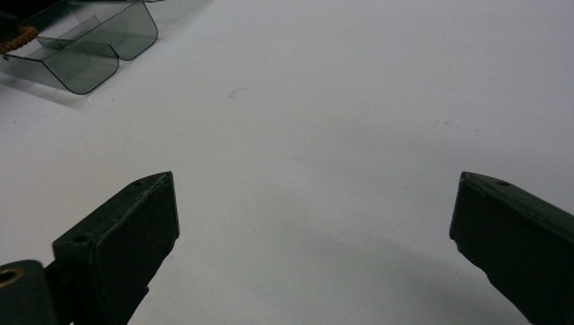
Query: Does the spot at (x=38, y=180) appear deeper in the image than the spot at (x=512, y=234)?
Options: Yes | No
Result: Yes
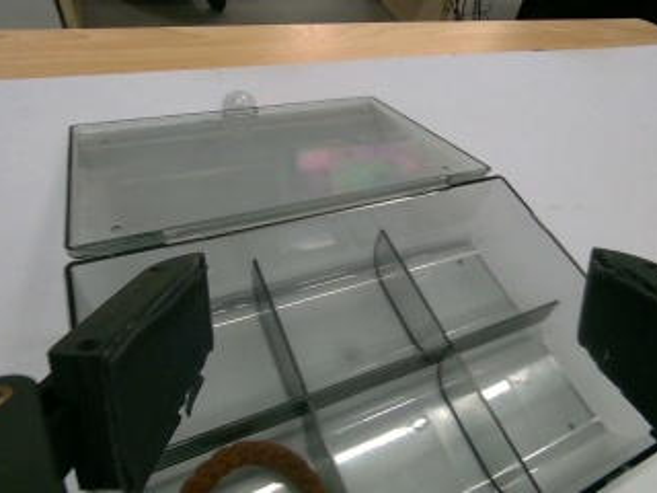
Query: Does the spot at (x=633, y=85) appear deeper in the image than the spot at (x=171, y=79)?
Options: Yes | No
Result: Yes
